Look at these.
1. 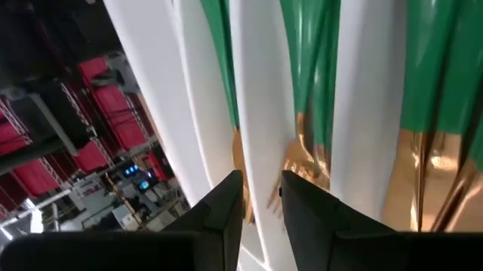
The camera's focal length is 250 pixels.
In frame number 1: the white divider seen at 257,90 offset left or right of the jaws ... Left 0.002 m
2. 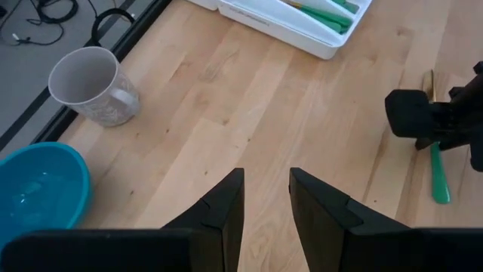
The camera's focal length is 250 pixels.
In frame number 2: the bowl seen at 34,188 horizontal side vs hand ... Left
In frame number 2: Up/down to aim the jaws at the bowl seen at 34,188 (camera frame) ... Down
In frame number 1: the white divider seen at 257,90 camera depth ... 0.146 m
